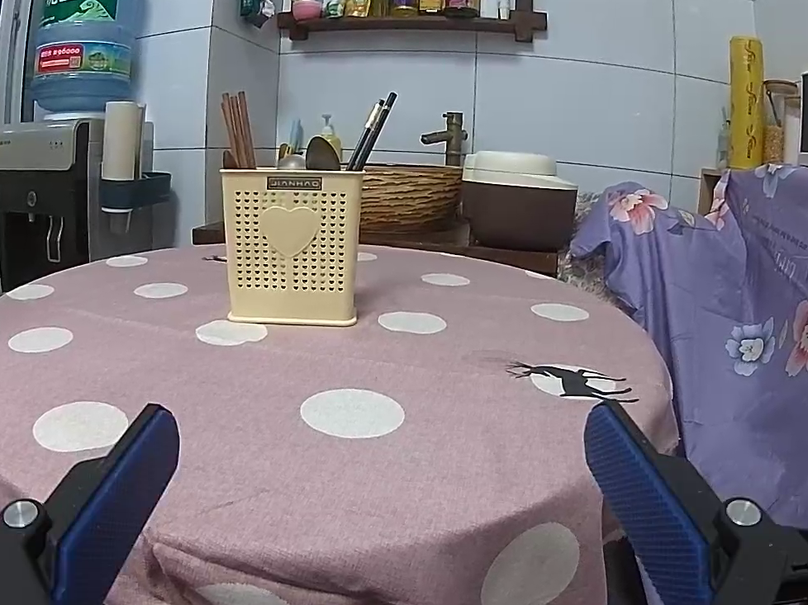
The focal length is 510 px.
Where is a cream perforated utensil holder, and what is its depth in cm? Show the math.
Location: (292, 247)
Edge pixels: (227, 245), (357, 249)
Apparent span = √((357 − 227)² + (249 − 245)²) = 130 px
Physical span ≈ 12.9 cm
Distance from the camera = focal length × physical span ÷ apparent span = 510 × 12.9 ÷ 130 = 50.6 cm
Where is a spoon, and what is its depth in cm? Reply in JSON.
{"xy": [321, 153], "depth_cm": 51.6}
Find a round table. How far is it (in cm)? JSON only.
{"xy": [181, 356], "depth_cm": 41.0}
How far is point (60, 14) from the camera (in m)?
0.870
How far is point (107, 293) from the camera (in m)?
0.568
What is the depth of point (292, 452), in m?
0.283
